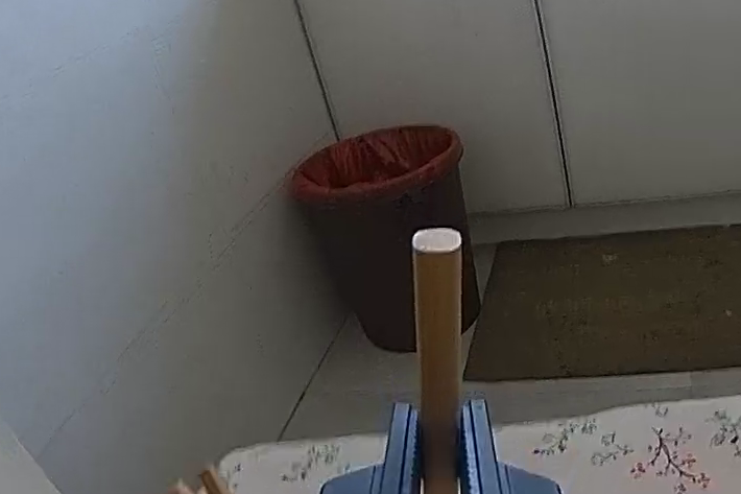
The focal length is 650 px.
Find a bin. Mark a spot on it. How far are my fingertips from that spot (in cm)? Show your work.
Where the fingertips would meet: at (446, 444), depth ≈ 12.9 cm
Bin: at (367, 191), depth ≈ 85.0 cm
Forward = object depth - fingertip depth = 85.0 - 12.9 = 72.1 cm
Right of the fingertips ≈ -9.8 cm
Down from the fingertips ≈ -13.6 cm
Straight-line distance = √(forward² + right² + down²) = √(72.1² + (-9.8)² + (-13.6)²) = 74.0 cm
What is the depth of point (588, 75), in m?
0.975
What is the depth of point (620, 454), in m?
0.416
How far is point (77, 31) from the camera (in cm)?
57.5
